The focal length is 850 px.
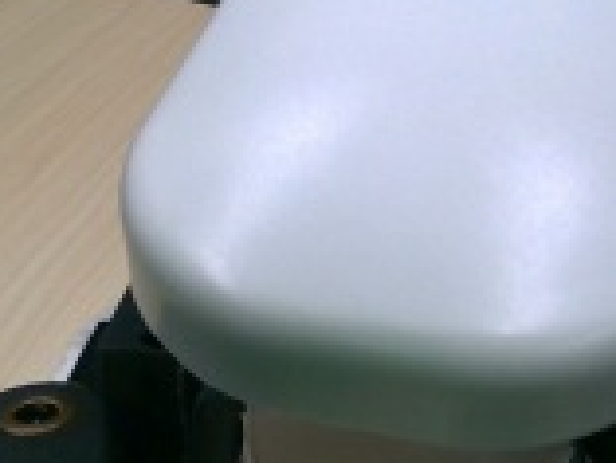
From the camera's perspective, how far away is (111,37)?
2.125 ft

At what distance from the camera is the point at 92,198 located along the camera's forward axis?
1.700 feet

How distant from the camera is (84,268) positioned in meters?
0.477

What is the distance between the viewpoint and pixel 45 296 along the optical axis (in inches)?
18.20

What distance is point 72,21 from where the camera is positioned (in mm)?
667

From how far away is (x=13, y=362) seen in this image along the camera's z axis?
16.98 inches

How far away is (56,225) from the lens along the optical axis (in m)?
0.502

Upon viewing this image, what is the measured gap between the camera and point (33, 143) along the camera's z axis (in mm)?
559
